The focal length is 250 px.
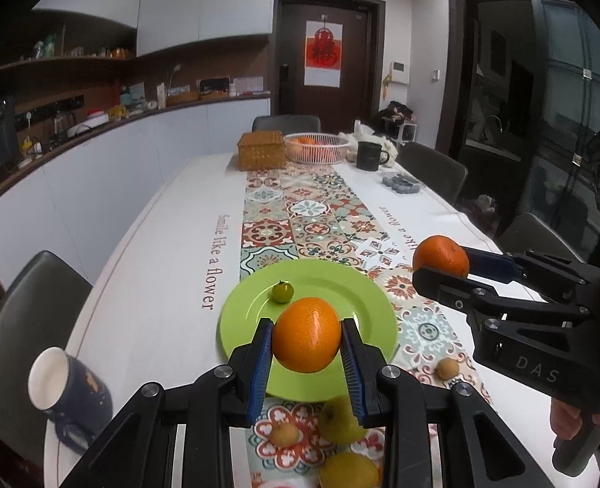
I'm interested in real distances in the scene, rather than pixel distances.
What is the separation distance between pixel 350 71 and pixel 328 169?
1770 millimetres

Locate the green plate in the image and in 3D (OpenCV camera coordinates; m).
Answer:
(244, 331), at (-0.067, 0.104, 0.282)

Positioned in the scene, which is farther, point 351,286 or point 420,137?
point 420,137

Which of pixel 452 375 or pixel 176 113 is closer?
pixel 452 375

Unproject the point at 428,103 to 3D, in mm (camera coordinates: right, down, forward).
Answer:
(1038, -1182, 1619)

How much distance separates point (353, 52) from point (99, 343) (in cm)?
258.1

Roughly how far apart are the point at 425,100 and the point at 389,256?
6.394 ft

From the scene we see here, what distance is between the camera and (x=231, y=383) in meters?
0.071

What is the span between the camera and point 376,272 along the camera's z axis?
1.297 feet

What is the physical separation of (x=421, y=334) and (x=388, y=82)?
2.305 meters

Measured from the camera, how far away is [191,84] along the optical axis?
1.596 meters

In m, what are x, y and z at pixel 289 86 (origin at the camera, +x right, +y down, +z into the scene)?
(-0.098, -1.418, 1.916)

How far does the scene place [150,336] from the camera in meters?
0.279

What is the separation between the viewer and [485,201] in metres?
1.812

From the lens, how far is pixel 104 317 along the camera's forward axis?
294mm

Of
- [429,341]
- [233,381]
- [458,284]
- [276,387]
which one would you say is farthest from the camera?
[429,341]

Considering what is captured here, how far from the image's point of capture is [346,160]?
3.037 feet

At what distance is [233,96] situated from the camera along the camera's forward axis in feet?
5.217
